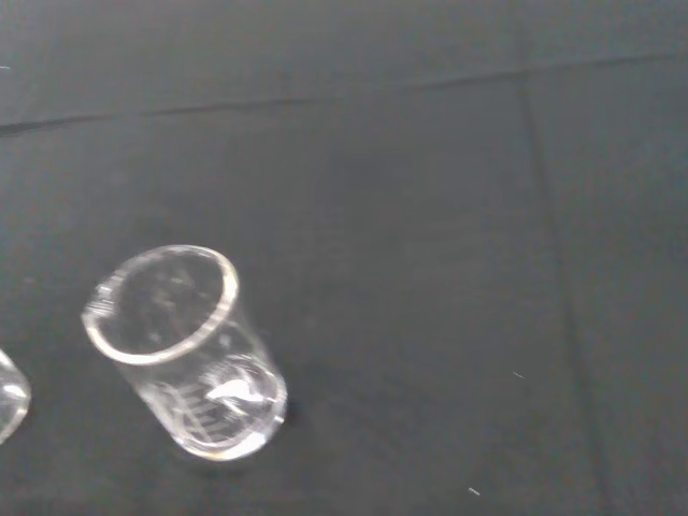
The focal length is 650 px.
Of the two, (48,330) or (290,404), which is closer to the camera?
(290,404)

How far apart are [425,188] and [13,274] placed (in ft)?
0.975

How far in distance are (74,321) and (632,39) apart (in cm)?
47.2

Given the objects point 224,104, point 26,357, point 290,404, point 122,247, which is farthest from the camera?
point 224,104

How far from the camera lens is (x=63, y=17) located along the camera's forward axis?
75.3 cm

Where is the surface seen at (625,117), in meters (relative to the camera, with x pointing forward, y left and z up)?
(0.471, -0.197, 0.101)

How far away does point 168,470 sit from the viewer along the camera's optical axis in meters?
0.344

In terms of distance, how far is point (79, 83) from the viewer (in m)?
0.644

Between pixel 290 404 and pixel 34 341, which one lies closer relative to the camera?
pixel 290 404

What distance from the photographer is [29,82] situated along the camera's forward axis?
663mm

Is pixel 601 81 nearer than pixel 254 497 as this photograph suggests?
No

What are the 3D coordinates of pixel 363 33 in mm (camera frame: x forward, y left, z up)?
(614, -16, 210)

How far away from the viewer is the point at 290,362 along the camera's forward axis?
376 millimetres

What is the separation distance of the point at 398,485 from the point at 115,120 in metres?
0.423

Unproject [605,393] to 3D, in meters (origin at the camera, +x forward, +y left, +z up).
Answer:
(0.332, -0.129, -0.068)

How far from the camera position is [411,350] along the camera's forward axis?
0.368 m

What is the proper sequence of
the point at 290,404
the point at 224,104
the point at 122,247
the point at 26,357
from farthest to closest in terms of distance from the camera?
the point at 224,104, the point at 122,247, the point at 26,357, the point at 290,404

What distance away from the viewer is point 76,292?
0.447 m

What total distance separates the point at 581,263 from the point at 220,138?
0.303 m

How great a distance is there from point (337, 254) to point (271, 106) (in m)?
0.191

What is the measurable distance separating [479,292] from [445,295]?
0.066 ft

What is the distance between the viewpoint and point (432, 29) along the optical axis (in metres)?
0.597

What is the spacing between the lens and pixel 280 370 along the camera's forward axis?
374 mm
